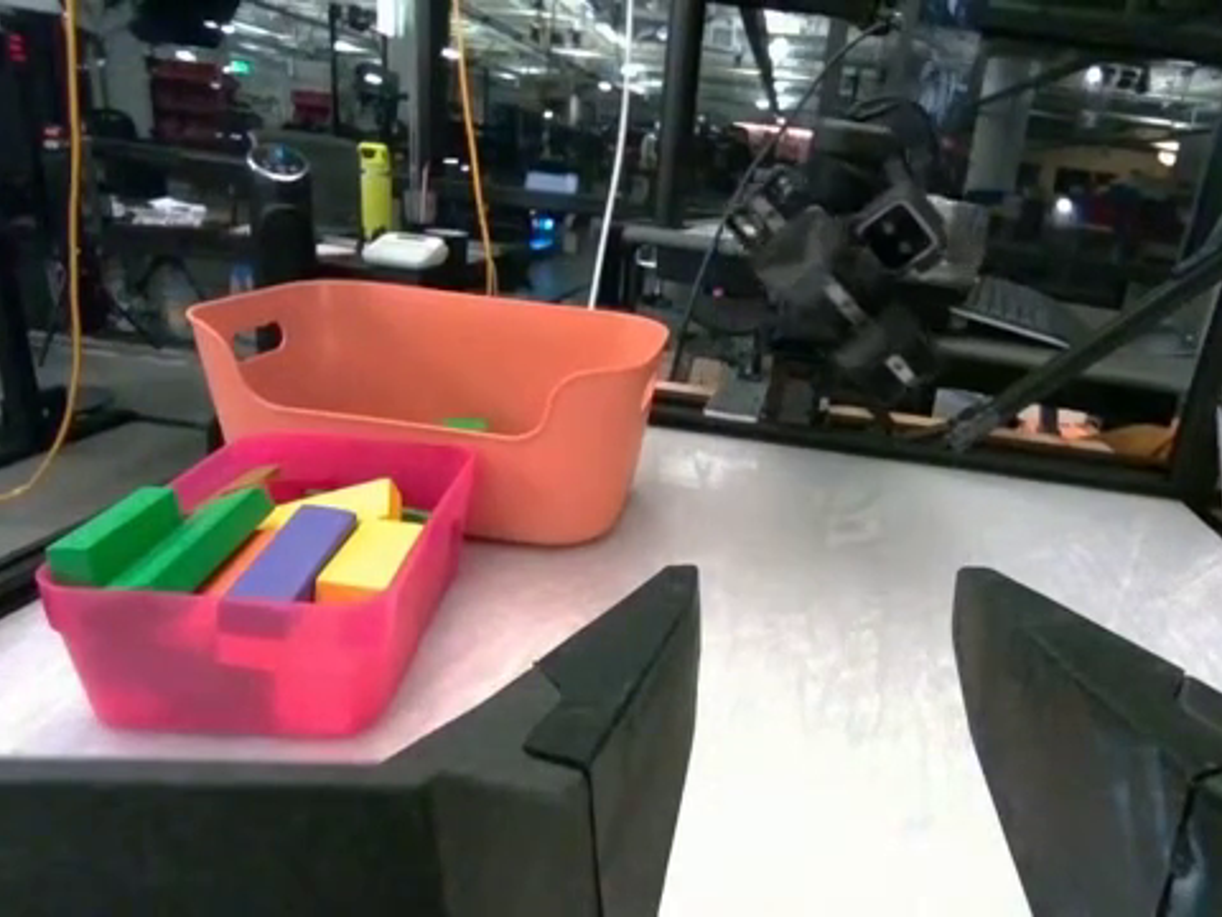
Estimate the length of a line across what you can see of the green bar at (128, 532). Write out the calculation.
Actual size ~ 5.8 cm
Edges: (54, 580), (176, 502)
Size in pixels = sqrt((176 - 54)**2 + (580 - 502)**2) = 145 px
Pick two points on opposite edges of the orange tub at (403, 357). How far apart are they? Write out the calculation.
Actual size ~ 25.2 cm
Edges: (206, 381), (640, 436)
Size in pixels = sqrt((640 - 206)**2 + (436 - 381)**2) = 437 px
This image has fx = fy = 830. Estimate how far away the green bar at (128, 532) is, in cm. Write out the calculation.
Distance from the camera = focal length * actual size / size in pixels = 830 * 5.8 / 145 = 33.2 cm
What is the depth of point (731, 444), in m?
0.73
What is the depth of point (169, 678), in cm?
30.9
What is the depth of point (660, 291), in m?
1.14
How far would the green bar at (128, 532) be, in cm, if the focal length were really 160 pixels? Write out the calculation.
Distance from the camera = focal length * actual size / size in pixels = 160 * 5.8 / 145 = 6.4 cm
